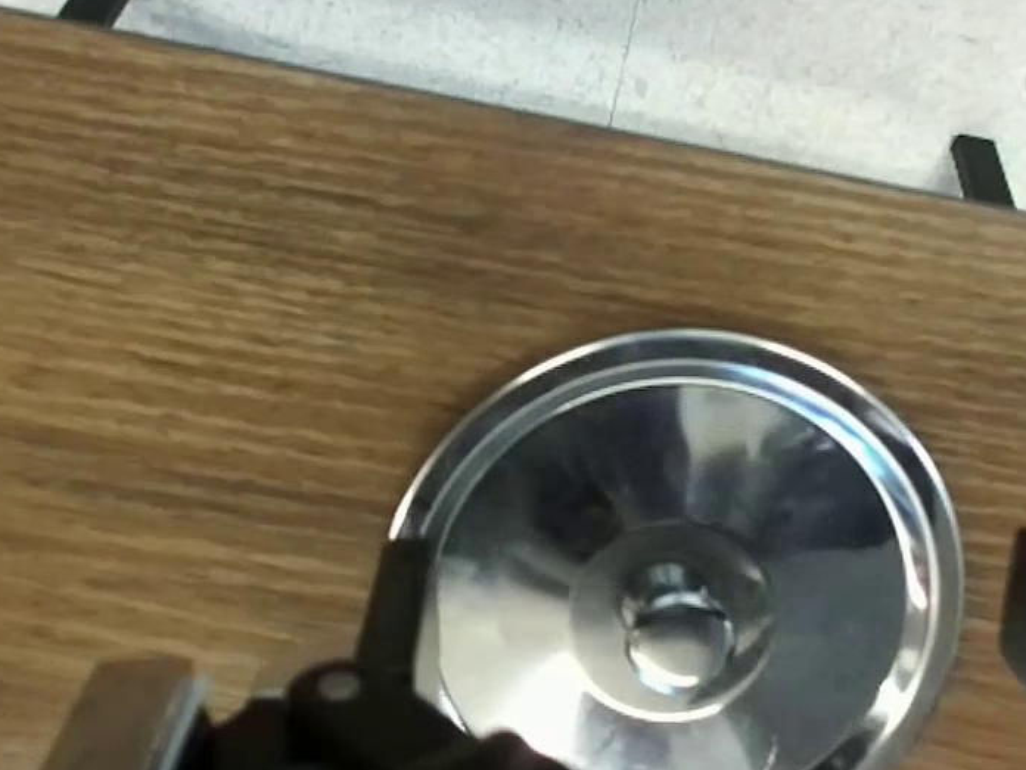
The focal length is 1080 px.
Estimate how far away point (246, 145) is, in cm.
16.3
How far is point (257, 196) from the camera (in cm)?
16.5
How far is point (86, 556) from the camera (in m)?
0.181
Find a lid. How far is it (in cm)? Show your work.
Location: (680, 509)
Opposite edges: (441, 448), (937, 688)
Size in pixels = √((937 − 441)² + (688 − 448)²) = 551 px
Physical size ≈ 9.5 cm
Distance from the camera = focal length × physical size ÷ size in pixels = 1080 × 9.5 ÷ 551 = 18.6 cm
